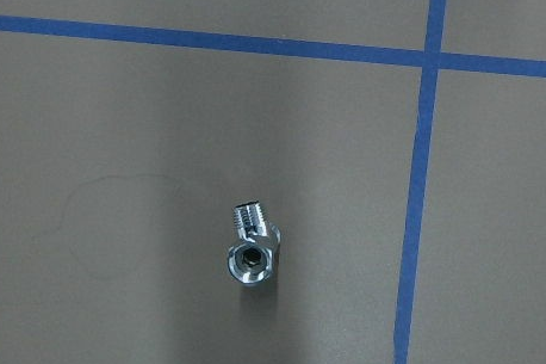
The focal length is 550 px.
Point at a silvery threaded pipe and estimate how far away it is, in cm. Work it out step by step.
Location: (253, 258)
Endpoints: (248, 286), (260, 204)
Span in the image = sqrt((260 - 248)^2 + (286 - 204)^2) = 83 px
True span ≈ 4.7 cm
Depth = focal length * true span / span in the image = 550 * 4.7 / 83 = 31.1 cm
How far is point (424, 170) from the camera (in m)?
0.346
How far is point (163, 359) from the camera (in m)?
0.365
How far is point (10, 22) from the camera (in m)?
0.360
